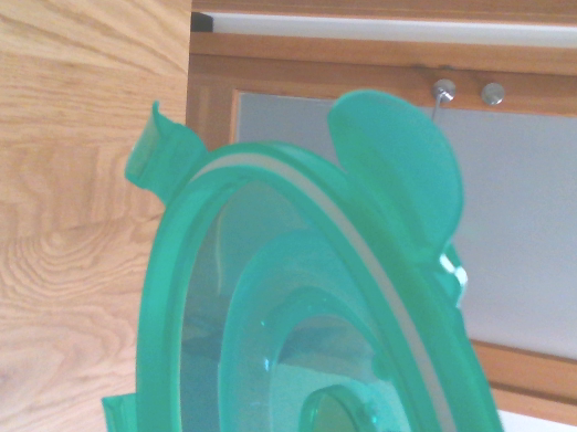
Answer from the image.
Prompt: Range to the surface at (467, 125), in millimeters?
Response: Estimated at 2089mm.

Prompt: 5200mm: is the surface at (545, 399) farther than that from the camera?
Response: no

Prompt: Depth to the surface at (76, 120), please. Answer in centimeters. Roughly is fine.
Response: About 44cm from the camera.

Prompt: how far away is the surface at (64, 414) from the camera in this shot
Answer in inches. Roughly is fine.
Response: 19in from the camera.

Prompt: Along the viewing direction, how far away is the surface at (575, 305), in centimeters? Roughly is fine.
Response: 199cm or so.

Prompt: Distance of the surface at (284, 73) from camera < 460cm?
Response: yes

